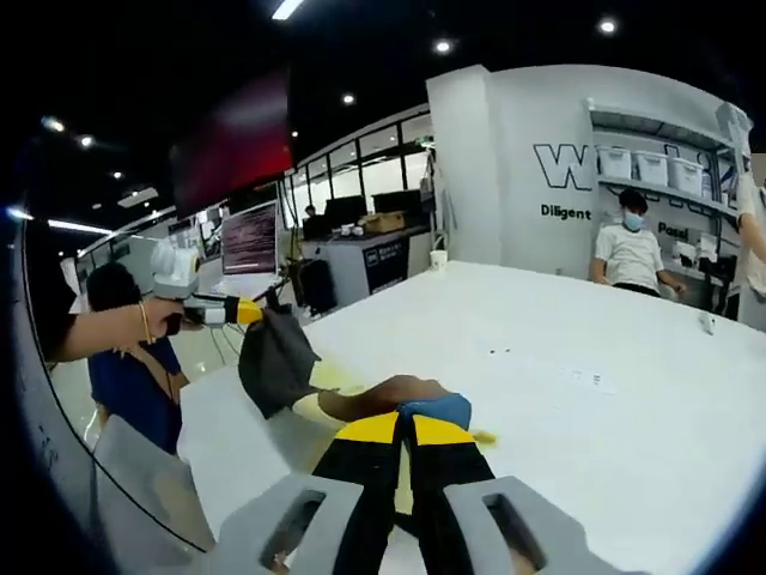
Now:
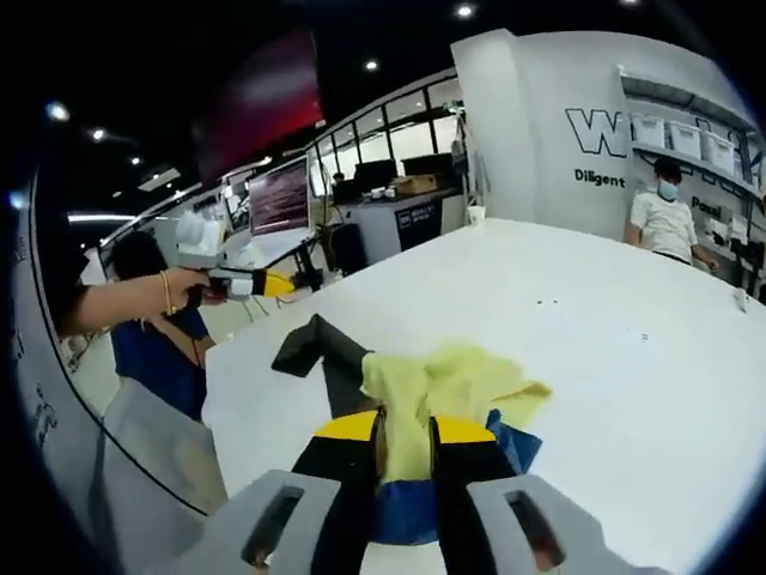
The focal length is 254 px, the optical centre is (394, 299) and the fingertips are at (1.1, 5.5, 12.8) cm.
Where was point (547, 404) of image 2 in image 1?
[492, 450]
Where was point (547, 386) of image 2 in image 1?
[492, 434]
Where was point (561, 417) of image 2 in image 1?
[507, 460]
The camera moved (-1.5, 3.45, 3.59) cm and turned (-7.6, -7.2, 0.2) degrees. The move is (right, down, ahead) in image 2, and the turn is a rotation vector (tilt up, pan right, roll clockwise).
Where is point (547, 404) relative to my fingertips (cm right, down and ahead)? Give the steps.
In image 1: (492, 450)
Lens distortion: too large to triangulate
Depth by eye ≈ 24.8 cm
Right of the camera ≈ 18.6 cm
Down from the camera ≈ 12.8 cm
Offset = (right, down, depth) - fingertips = (18.6, 12.8, 24.8) - (1.1, 5.5, 12.8) = (17.5, 7.3, 12.0) cm
Between the fingers? no
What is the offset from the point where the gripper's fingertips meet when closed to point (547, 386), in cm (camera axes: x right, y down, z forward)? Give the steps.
In image 1: (492, 434)
Lens distortion: too large to triangulate
Depth by eye ≈ 27.2 cm
Right of the camera ≈ 19.9 cm
Down from the camera ≈ 11.3 cm
Offset = (right, down, depth) - fingertips = (19.9, 11.3, 27.2) - (1.1, 5.5, 12.8) = (18.8, 5.8, 14.4) cm
Between the fingers? no
